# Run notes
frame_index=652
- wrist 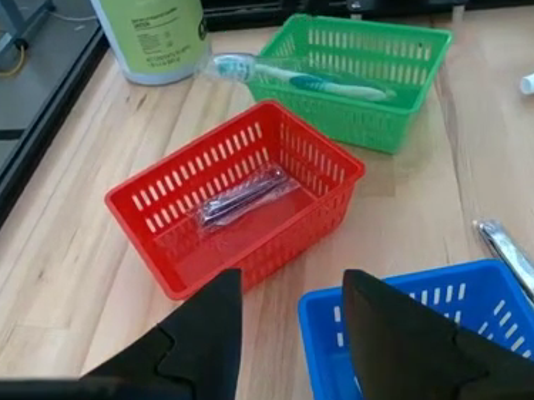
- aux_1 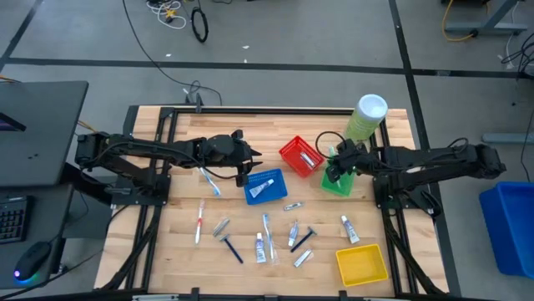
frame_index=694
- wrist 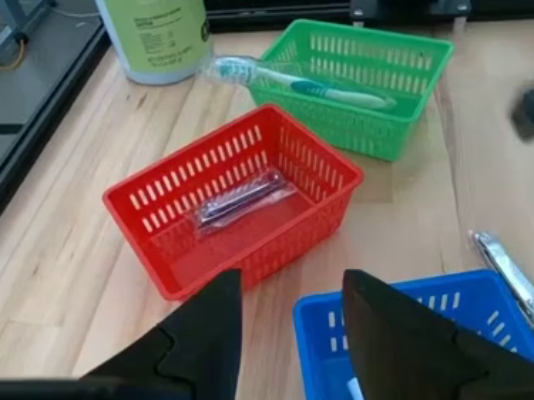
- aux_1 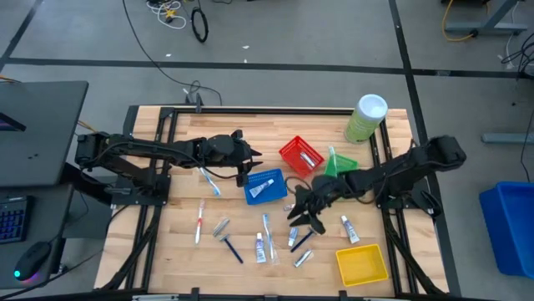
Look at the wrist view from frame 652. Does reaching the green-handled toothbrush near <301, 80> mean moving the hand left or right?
In the photo, the green-handled toothbrush near <301, 80> is found to the right of the gripper.

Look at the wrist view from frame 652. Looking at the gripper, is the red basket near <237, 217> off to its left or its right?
Aligning the TCP with the red basket near <237, 217> requires a shift to the left.

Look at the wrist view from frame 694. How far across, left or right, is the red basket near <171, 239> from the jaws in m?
The left/right gap between the gripper fingers and the red basket near <171, 239> measures 0.075 metres to the left.

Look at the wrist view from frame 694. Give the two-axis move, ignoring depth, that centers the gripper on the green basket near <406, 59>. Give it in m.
For the TCP to aim directly at the green basket near <406, 59>, the required in-plane correction is 0.127 metres to the right and 0.045 metres up.

